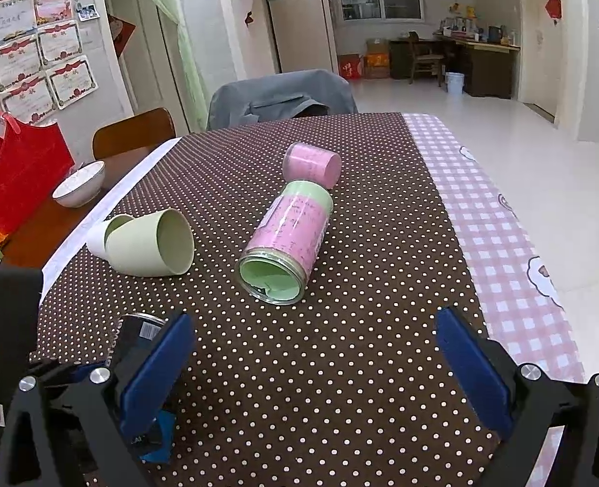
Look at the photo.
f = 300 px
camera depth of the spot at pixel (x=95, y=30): 97.9 centimeters
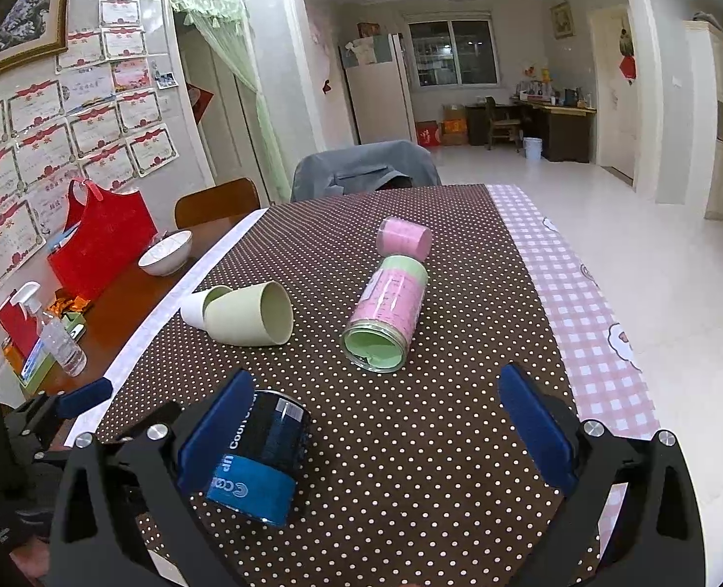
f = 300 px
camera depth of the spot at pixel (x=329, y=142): 235.9 centimeters
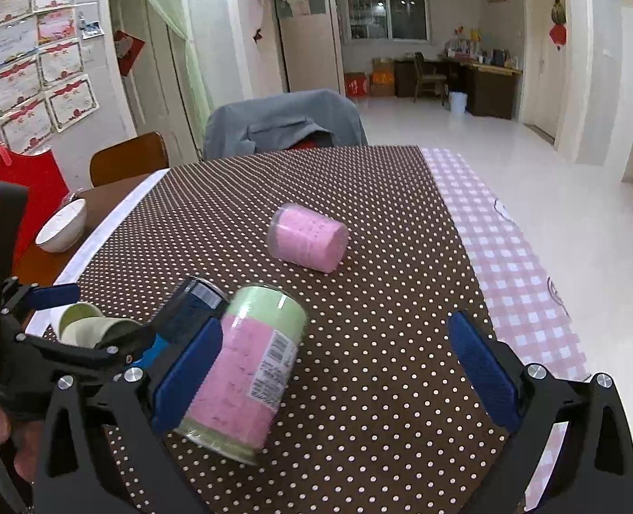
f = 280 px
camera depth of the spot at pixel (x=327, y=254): 27.7 centimeters
